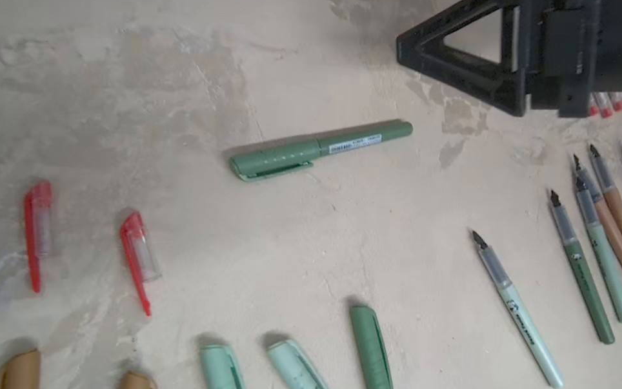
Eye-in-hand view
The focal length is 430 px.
For point column 0, row 270 and the capped green pen near column 320, row 149, which is farther from the camera?
The capped green pen near column 320, row 149 lies farther out.
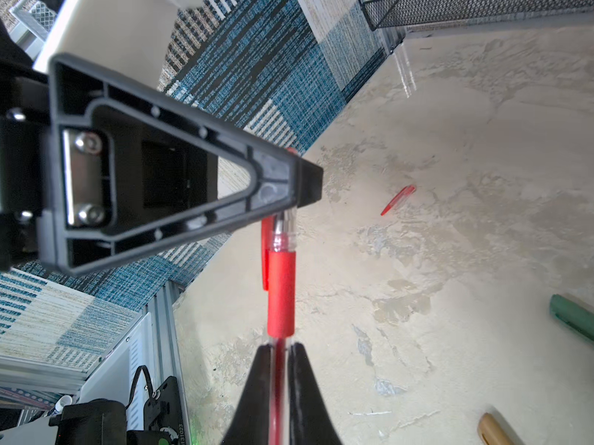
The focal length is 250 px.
For point column 290, row 334 and point column 573, row 64, which is farther from the camera?
Point column 573, row 64 lies farther out.
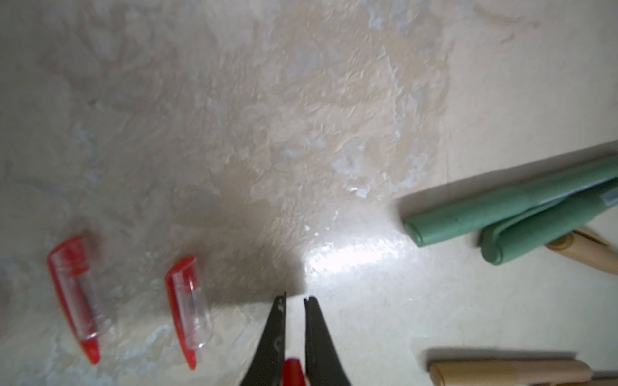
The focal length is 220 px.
For the gold markers near column 501, row 369 and the green markers near column 501, row 214, which is farther from the camera?
The gold markers lies farther out.
